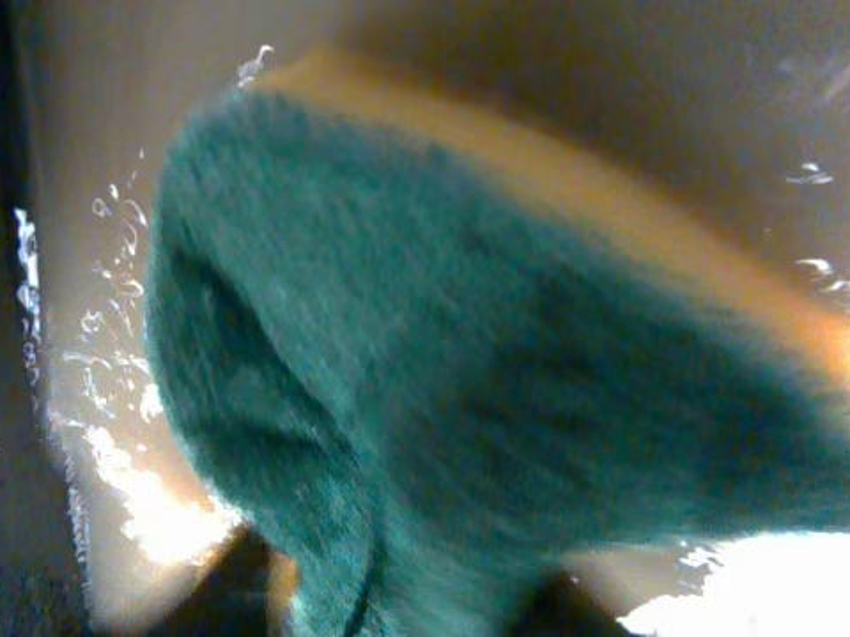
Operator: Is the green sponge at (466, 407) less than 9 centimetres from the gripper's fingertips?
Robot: Yes.
